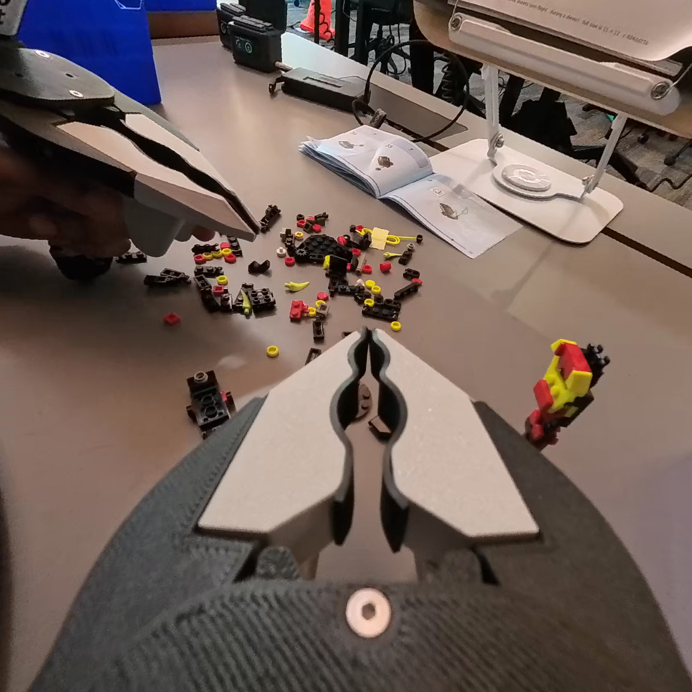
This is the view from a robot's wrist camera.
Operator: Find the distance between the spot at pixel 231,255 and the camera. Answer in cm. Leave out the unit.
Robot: 31.8
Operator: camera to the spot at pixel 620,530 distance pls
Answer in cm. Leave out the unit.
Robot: 19.2
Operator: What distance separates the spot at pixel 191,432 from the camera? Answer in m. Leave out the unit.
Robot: 0.215
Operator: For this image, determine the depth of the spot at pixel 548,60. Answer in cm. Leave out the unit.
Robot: 30.8
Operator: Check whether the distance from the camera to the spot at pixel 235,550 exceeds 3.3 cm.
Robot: yes
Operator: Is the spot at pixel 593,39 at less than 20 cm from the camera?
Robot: no
